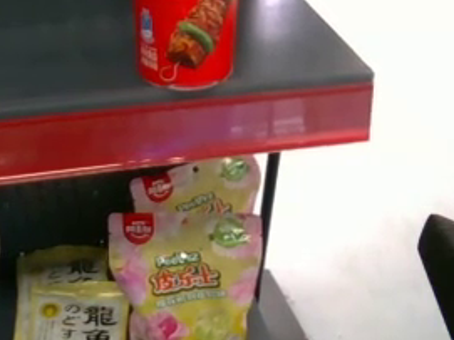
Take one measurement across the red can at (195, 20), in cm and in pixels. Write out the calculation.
True span ≈ 6.2 cm
Opposite edges: (136, 20), (237, 20)
Span in the image = 237 - 136 = 101 px
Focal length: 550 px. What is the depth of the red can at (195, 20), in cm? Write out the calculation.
Depth = focal length * true span / span in the image = 550 * 6.2 / 101 = 33.8 cm
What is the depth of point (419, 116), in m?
2.002
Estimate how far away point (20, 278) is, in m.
0.786
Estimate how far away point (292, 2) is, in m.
0.460
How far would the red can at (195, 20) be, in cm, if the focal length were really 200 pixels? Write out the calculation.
Depth = focal length * true span / span in the image = 200 * 6.2 / 101 = 12.3 cm
